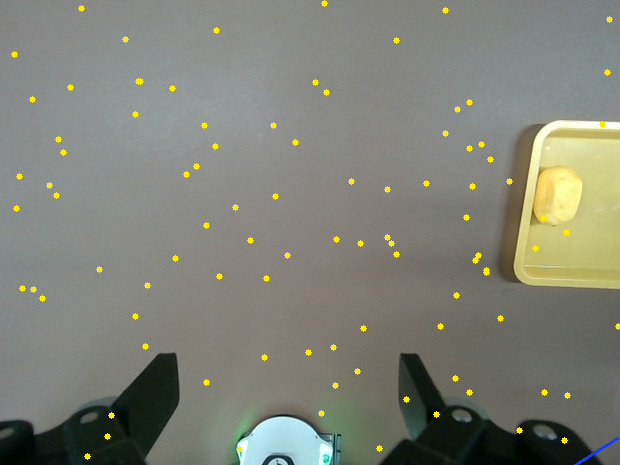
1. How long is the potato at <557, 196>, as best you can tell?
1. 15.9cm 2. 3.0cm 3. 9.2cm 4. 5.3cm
3
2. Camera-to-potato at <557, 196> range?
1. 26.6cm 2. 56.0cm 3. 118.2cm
2
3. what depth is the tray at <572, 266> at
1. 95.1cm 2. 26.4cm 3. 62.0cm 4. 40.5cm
3
